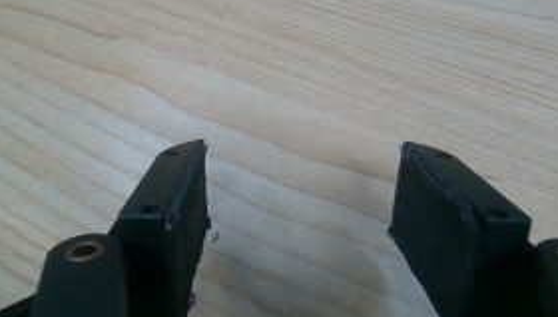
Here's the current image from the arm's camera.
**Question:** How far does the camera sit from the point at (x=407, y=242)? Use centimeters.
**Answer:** roughly 10.2 centimeters

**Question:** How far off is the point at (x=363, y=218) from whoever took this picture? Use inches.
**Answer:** roughly 4.9 inches

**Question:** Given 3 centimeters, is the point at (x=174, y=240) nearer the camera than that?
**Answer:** no

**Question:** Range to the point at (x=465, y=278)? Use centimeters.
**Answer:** roughly 7.4 centimeters

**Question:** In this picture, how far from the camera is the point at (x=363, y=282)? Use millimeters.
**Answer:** roughly 114 millimeters

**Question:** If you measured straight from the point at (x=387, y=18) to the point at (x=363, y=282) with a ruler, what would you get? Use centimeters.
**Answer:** roughly 10.4 centimeters

